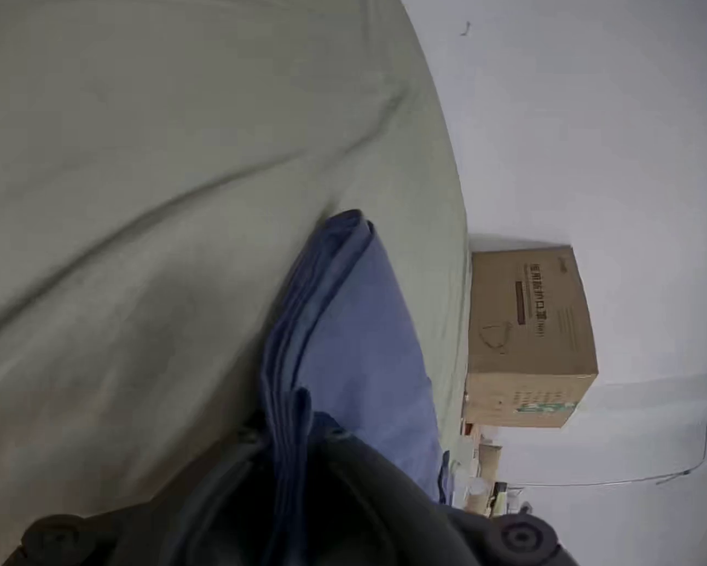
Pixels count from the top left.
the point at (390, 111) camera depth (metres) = 0.310
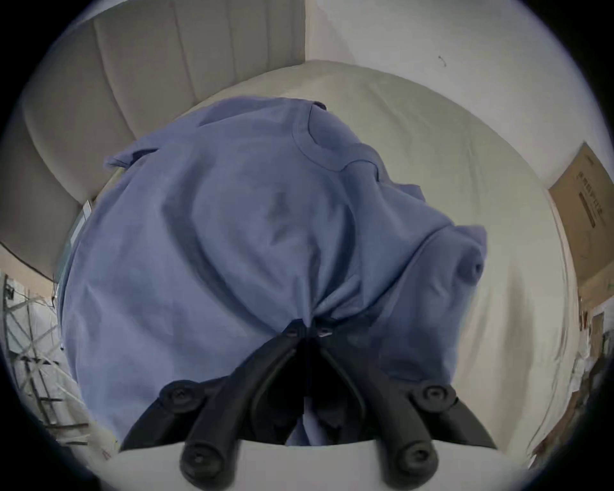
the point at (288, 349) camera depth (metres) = 0.076
